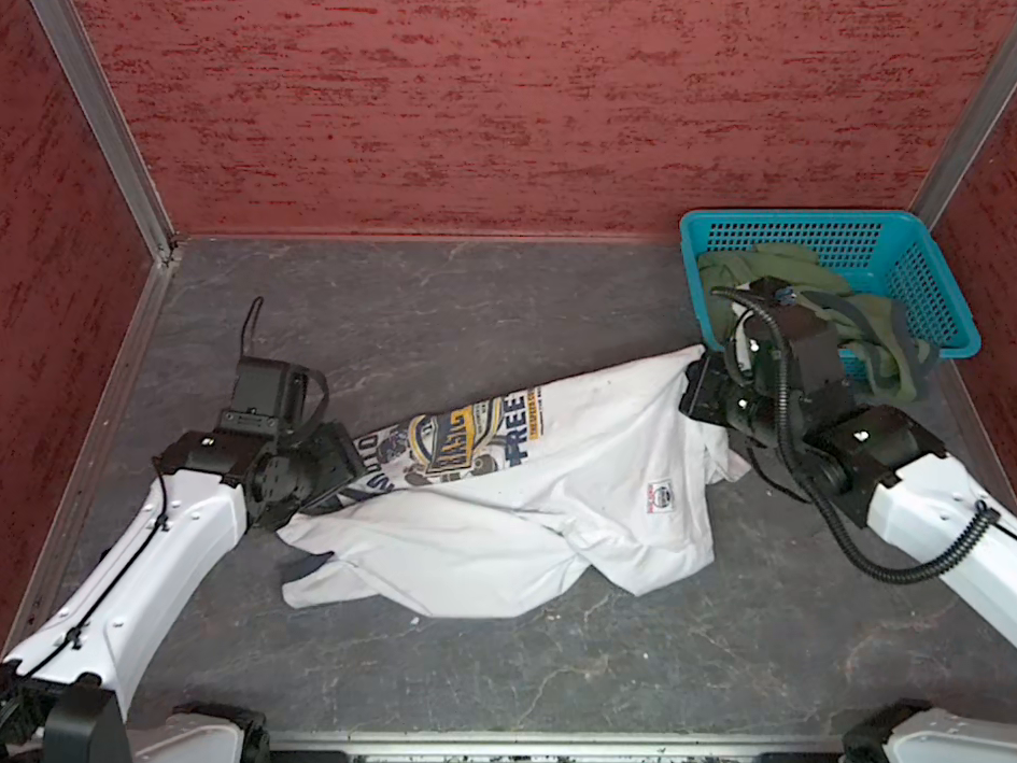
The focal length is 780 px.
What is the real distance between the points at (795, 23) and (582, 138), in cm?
31.1
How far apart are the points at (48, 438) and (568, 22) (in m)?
0.836
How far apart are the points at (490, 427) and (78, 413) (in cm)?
56.7
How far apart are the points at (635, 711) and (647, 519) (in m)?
0.194
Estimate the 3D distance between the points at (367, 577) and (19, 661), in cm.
47.0
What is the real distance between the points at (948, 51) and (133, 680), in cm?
113.0
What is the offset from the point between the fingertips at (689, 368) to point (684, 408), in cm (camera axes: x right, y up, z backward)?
-2.8, -3.0, 10.0
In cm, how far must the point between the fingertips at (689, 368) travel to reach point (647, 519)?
17.0
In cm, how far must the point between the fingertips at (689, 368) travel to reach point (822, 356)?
23.4
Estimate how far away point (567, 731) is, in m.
0.794
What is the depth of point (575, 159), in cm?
114.8
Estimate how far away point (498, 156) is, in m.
1.144
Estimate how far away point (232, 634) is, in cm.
85.5
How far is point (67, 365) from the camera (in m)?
1.015
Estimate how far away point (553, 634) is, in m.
0.856
